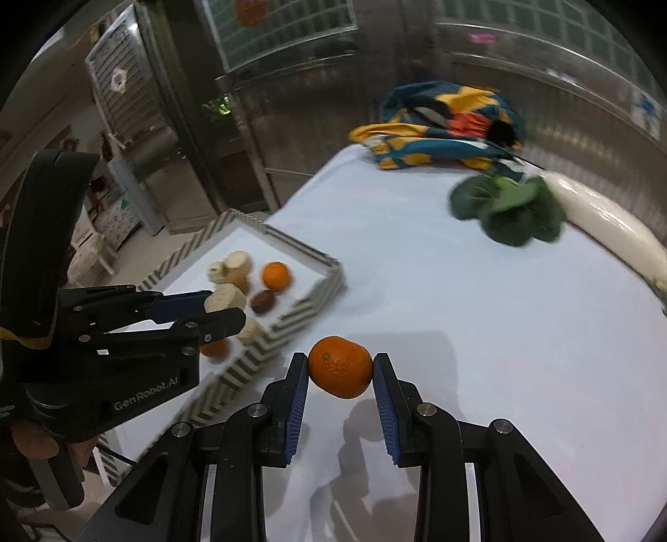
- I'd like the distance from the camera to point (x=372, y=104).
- Around 525 mm.
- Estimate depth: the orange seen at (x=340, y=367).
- Around 111 mm.
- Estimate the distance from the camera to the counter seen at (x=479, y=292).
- Around 224 mm.
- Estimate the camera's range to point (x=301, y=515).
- Around 137 mm.
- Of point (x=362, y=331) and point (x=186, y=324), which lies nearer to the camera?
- Point (x=186, y=324).
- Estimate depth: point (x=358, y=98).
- Around 532 mm.
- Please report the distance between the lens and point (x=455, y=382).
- Around 181 mm.
